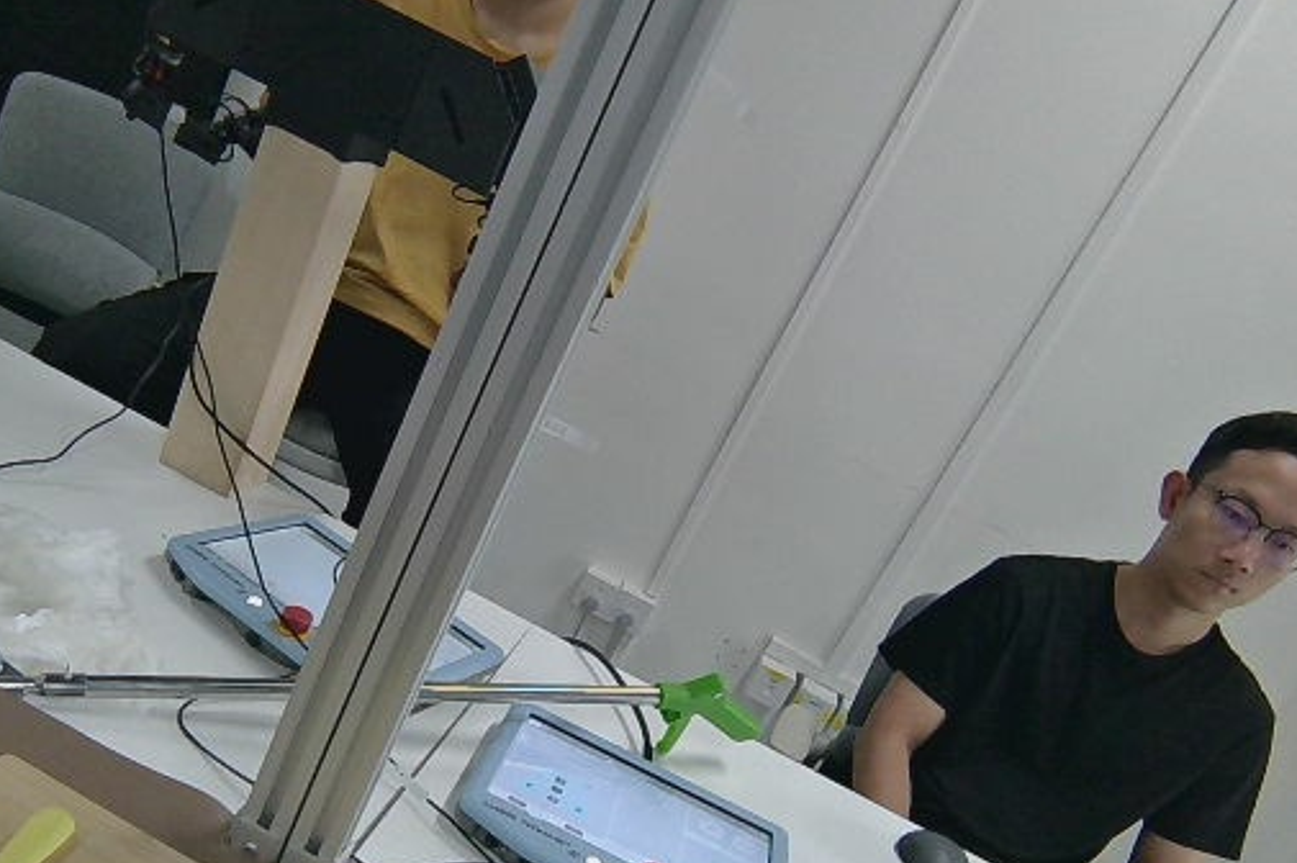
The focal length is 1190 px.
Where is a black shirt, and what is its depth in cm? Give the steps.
Location: (1074, 735)
Opposite edges: (921, 748), (1256, 686)
Apparent size = √((1256 − 921)² + (748 − 686)²) = 341 px
True size ≈ 43.9 cm
Depth = focal length × true size / apparent size = 1190 × 43.9 / 341 = 153.2 cm
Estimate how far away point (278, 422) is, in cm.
138.2
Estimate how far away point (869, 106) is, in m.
2.231
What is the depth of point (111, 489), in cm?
125.3
